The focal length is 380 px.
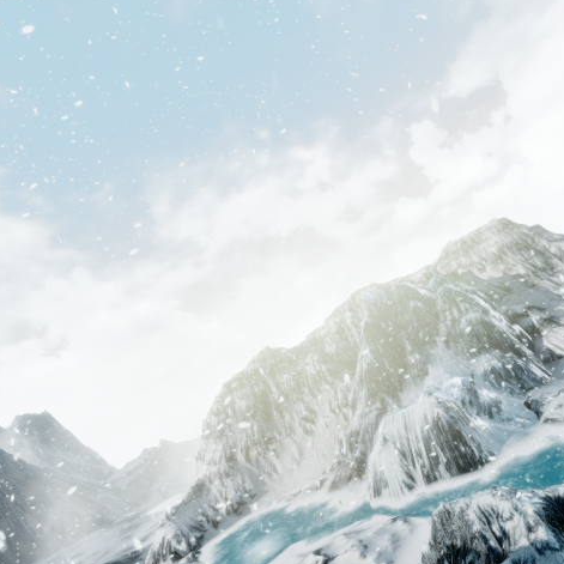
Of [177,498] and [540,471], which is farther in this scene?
[177,498]

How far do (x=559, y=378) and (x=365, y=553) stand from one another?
7.30 m

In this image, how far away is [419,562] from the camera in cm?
536

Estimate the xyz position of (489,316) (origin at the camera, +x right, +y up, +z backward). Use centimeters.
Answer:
(712, -124, -1269)

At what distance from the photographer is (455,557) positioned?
402 centimetres

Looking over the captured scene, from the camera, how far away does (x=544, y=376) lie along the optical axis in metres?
10.1

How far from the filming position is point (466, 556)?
3.85 metres

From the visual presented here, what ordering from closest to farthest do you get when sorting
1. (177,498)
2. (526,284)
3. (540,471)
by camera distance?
(540,471)
(526,284)
(177,498)

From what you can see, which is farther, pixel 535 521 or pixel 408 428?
pixel 408 428

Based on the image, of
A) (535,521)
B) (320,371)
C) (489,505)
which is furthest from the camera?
(320,371)

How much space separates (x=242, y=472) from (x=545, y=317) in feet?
39.2

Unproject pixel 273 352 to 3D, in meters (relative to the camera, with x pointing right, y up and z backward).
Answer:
(-0.36, -3.53, -18.55)

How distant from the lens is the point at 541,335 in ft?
37.9

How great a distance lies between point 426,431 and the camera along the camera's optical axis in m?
8.36

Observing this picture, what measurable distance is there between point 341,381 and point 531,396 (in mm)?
7962

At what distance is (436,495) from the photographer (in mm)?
7506

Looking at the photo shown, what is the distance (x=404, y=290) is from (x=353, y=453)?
7.55m

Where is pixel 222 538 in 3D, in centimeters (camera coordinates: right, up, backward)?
(-183, -801, -1161)

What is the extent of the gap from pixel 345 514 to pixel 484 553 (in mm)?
5887

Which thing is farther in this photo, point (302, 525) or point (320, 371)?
point (320, 371)

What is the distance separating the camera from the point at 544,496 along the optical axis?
148 inches

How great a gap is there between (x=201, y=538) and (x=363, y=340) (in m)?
8.75

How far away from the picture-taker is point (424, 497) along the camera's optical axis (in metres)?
7.69
